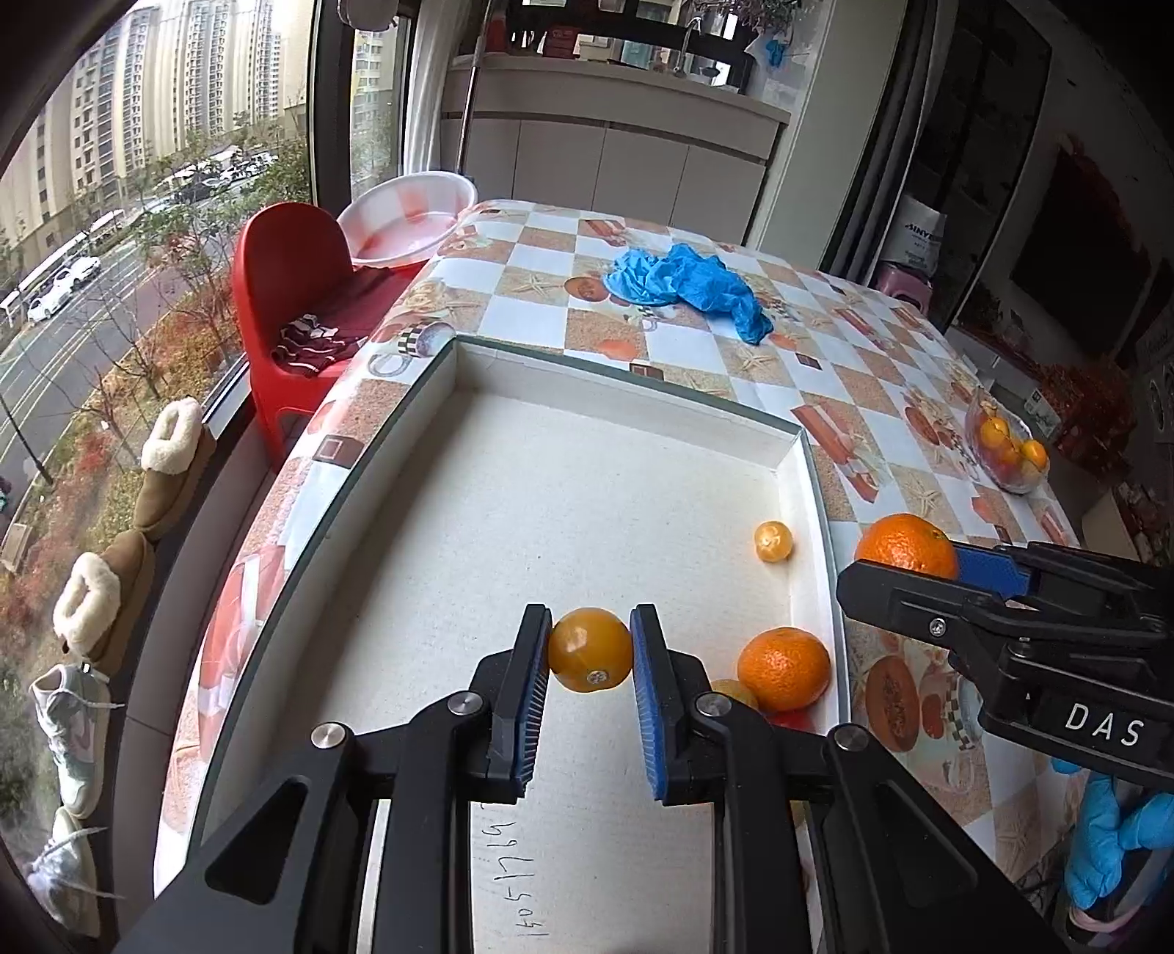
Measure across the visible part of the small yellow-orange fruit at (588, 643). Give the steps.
Real size ≈ 2.2 cm
Opposite edges: (581, 607), (598, 691)
Size in pixels = √((598 − 581)² + (691 − 607)²) = 86 px
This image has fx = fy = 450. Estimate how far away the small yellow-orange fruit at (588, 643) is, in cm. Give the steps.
Distance = focal length × real size ÷ size in pixels = 450 × 2.2 ÷ 86 = 11.5 cm
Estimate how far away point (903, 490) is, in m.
0.28
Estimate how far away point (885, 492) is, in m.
0.27
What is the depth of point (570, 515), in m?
0.21
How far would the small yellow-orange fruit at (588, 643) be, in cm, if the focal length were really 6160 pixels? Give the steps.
Distance = focal length × real size ÷ size in pixels = 6160 × 2.2 ÷ 86 = 157.6 cm
